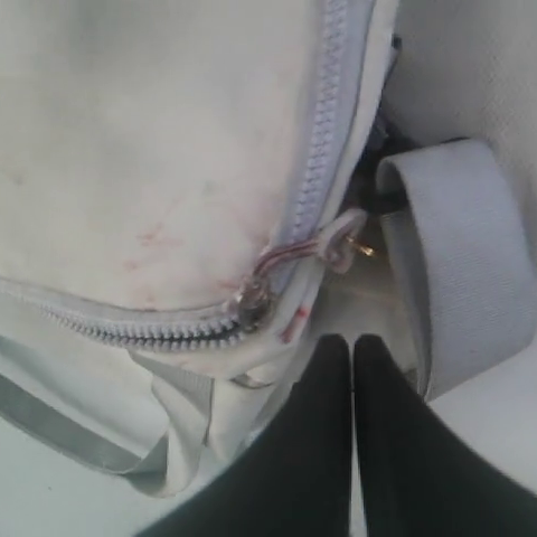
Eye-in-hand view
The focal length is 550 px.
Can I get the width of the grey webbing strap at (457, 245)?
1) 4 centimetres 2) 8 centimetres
1
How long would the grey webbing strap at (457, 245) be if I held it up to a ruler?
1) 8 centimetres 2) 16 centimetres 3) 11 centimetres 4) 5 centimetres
1
